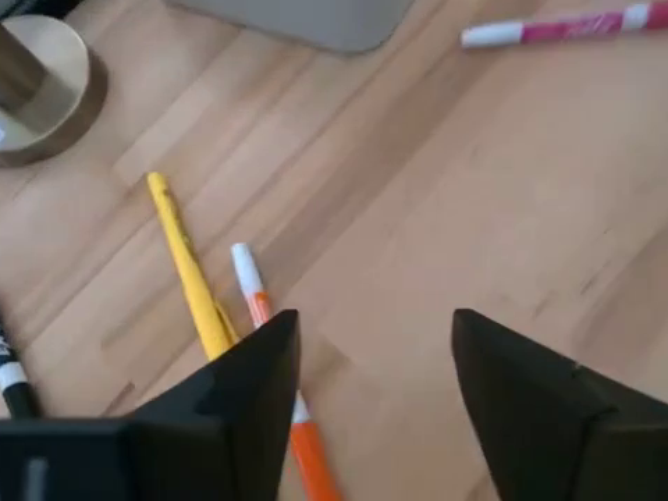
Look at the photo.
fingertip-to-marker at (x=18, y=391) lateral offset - 16.5 cm to the left
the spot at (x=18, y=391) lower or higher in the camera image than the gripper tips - Lower
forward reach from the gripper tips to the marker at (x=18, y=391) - 8.3 cm
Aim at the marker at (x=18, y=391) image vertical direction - Down
